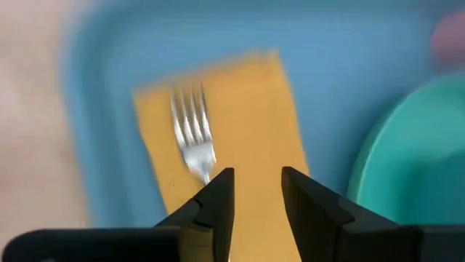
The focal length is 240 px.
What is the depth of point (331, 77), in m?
0.212
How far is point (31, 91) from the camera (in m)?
0.153
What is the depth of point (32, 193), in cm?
15.7
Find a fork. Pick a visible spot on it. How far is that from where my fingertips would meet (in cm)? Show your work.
Where the fingertips would meet: at (256, 174), depth: about 11.0 cm
Fork: at (192, 138), depth: about 17.6 cm
Forward = object depth - fingertip depth = 17.6 - 11.0 = 6.6 cm
Right of the fingertips: about -4.1 cm
Down from the fingertips: about -1.5 cm
Distance = sqrt(forward^2 + right^2 + down^2) = sqrt(6.6^2 + (-4.1)^2 + (-1.5)^2) = 7.9 cm
